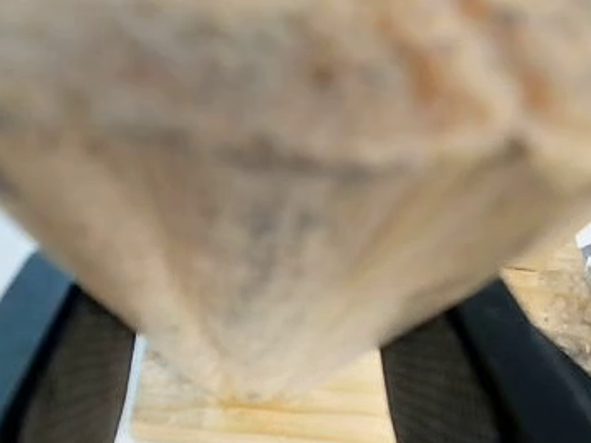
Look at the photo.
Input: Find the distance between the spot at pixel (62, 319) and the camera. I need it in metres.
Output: 0.060m
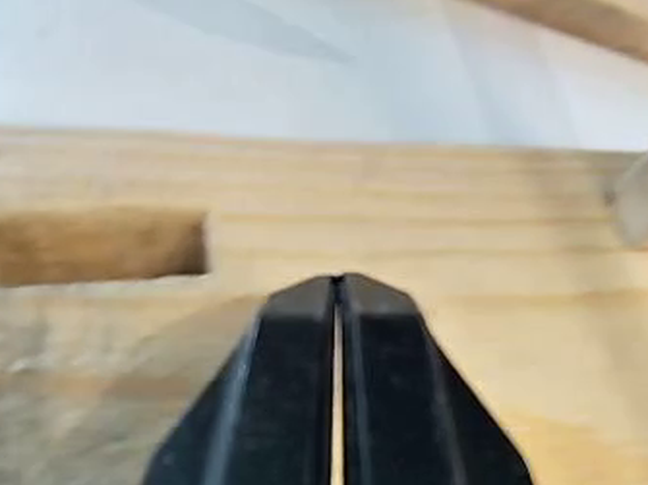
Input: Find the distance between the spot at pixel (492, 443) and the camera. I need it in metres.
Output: 0.064m
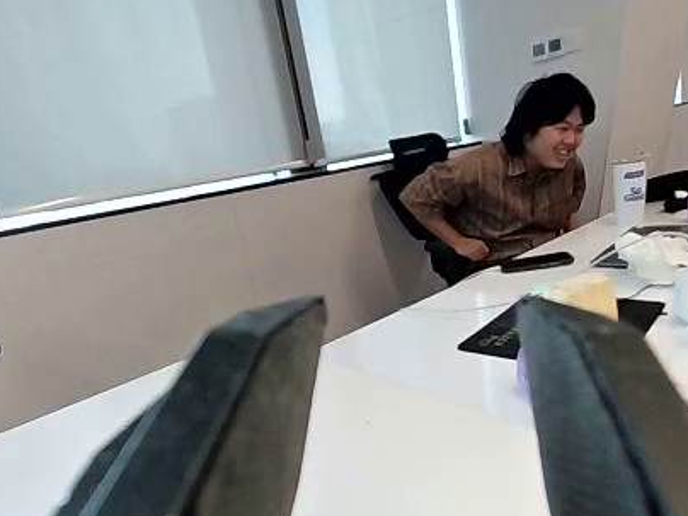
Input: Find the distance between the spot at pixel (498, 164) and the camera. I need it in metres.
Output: 1.232m
